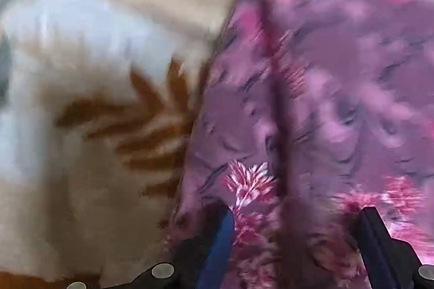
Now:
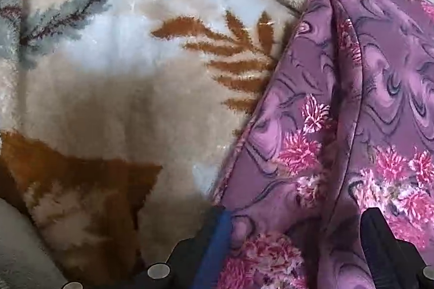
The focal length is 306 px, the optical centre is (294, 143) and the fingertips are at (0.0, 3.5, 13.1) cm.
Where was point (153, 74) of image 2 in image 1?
[65, 175]
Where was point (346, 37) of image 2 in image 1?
[281, 59]
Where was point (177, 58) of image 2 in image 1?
[82, 152]
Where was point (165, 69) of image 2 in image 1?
[74, 168]
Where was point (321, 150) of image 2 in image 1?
[263, 222]
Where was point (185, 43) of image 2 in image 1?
[85, 133]
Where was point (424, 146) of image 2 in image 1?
[400, 171]
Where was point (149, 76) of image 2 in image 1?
[61, 179]
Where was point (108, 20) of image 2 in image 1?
[13, 117]
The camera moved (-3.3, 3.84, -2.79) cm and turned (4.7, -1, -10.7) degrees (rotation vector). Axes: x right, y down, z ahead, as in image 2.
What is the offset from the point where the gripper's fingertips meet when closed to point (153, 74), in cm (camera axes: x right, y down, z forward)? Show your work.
In image 1: (65, 175)
Lens distortion: too large to triangulate
Depth ≈ 13.8 cm
Right of the camera ≈ -7.0 cm
Down from the camera ≈ -3.4 cm
From the fingertips = (right, down, depth) - fingertips = (-7.0, -3.4, 13.8) - (0.0, 3.5, 13.1) = (-7.0, -6.9, 0.7) cm
Would the fingertips close on that exact spot? no
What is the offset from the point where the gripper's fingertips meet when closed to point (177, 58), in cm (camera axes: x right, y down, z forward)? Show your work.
In image 1: (82, 152)
Lens distortion: too large to triangulate
Depth ≈ 14.4 cm
Right of the camera ≈ -6.0 cm
Down from the camera ≈ -4.4 cm
From the fingertips = (right, down, depth) - fingertips = (-6.0, -4.4, 14.4) - (0.0, 3.5, 13.1) = (-6.0, -7.9, 1.3) cm
Would the fingertips close on that exact spot? no
